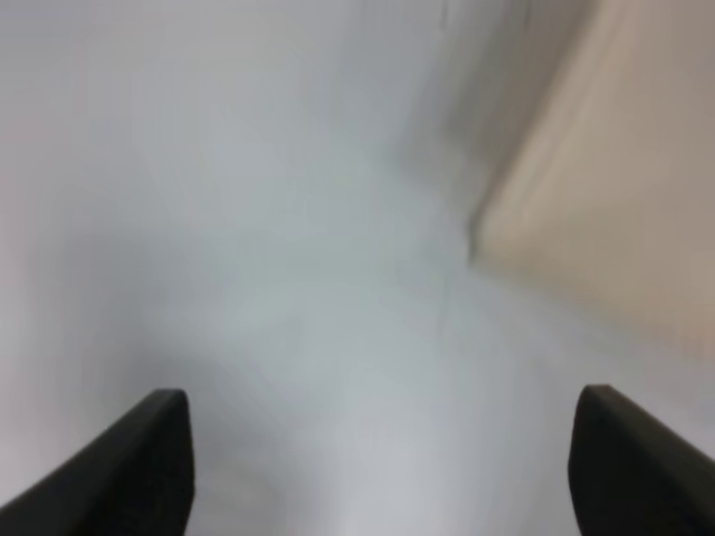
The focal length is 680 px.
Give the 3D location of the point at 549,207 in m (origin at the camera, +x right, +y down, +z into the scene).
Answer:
(0.089, -0.026, 0.313)

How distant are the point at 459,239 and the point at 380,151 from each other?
0.056 m

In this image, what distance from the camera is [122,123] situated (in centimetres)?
30.6

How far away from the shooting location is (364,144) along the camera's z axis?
30.6cm

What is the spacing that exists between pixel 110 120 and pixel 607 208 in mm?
228

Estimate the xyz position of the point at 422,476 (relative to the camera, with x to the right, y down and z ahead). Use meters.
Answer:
(0.035, 0.113, 0.363)

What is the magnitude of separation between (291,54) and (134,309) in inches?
5.70

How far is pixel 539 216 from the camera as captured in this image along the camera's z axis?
1.033 feet

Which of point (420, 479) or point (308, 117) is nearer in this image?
point (308, 117)

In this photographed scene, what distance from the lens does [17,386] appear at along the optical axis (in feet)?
1.150

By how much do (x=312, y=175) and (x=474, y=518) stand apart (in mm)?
206

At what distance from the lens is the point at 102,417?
13.97 inches

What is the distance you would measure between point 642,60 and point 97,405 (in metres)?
0.305

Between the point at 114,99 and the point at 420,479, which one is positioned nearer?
the point at 114,99

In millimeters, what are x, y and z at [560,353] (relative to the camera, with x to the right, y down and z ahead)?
(101, 44, 338)

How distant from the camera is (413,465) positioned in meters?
0.361

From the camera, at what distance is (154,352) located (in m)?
0.342

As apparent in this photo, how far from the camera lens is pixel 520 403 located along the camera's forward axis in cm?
34.8

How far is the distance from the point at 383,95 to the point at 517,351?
5.56 inches

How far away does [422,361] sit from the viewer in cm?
34.1
